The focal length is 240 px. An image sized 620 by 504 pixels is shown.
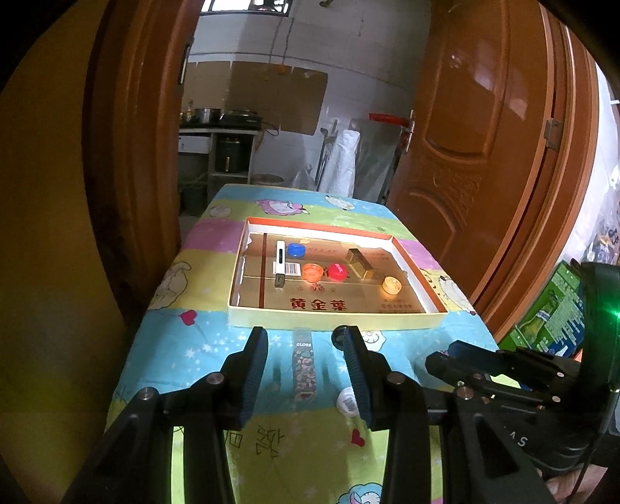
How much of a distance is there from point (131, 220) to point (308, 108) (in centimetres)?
216.2

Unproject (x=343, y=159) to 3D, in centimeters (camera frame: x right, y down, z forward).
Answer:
(24.0, -75.1, 147.2)

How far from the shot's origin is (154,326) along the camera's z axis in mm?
226

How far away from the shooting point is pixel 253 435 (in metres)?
0.164

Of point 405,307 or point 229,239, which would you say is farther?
point 229,239

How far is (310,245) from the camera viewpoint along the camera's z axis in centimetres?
43.4

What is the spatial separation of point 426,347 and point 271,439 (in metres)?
0.229

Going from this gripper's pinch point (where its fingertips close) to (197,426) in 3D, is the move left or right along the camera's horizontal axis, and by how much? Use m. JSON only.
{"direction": "left", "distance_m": 0.032}

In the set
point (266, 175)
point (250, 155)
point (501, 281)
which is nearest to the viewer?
point (501, 281)

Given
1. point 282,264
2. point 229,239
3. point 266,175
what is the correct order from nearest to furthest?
point 282,264
point 229,239
point 266,175

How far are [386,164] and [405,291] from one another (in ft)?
4.817

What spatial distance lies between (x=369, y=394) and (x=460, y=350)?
0.466 ft

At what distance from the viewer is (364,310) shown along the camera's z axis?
0.320 meters

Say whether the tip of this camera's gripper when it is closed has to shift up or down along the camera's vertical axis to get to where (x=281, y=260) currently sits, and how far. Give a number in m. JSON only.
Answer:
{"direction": "up", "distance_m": 0.049}

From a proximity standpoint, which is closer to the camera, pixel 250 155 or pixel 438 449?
pixel 438 449

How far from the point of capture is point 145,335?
0.697 ft

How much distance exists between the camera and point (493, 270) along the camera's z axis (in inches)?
22.84

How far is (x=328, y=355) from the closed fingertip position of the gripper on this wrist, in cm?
13.7

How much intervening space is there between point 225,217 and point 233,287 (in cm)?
25.1

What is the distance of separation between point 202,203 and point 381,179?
4.616ft

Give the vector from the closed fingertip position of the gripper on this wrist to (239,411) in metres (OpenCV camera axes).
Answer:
(-0.023, 0.012, -0.062)

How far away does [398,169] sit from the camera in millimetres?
1181

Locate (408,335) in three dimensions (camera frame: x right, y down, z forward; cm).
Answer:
(13.8, 8.7, 29.8)

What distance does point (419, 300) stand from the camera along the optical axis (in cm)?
36.2

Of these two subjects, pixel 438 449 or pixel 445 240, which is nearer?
pixel 438 449

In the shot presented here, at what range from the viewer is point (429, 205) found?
901 millimetres

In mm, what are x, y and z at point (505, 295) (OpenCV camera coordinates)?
(599, 74, 533)
